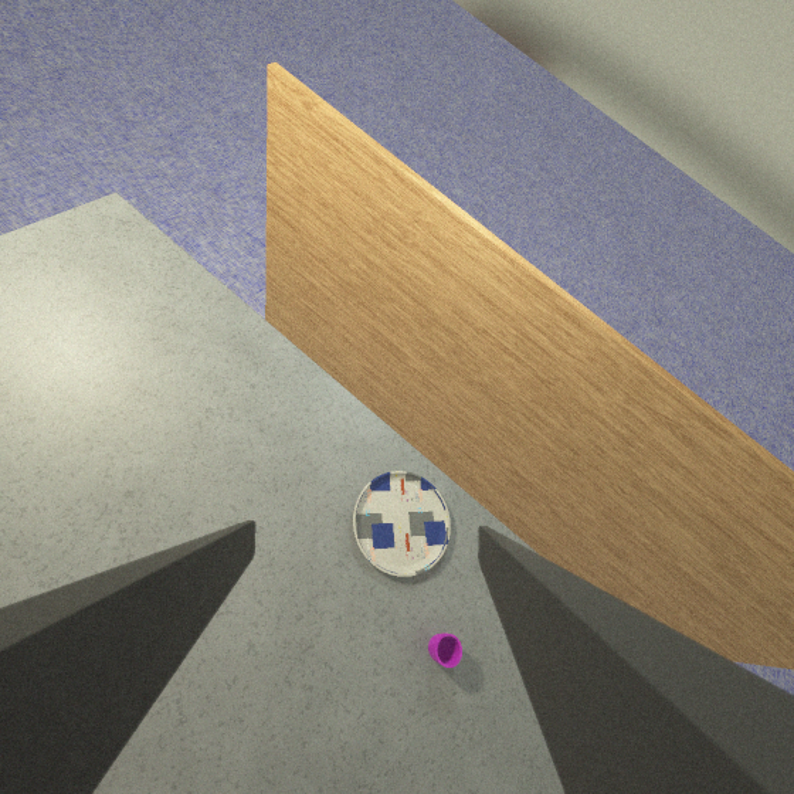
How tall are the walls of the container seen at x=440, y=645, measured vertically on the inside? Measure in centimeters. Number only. 2.1
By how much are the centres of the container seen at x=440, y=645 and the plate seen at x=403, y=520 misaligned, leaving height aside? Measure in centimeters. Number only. 15.0
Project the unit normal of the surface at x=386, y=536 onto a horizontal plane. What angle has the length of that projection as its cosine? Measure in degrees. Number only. 90
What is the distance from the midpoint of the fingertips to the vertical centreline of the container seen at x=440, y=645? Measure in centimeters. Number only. 18.9
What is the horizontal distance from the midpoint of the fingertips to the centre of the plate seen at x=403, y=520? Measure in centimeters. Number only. 14.6
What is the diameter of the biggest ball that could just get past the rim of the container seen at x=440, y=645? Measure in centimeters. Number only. 2.8
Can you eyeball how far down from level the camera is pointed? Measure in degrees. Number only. 58
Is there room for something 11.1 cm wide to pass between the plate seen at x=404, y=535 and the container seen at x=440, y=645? No
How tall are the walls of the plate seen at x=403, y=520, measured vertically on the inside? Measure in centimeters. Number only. 0.7
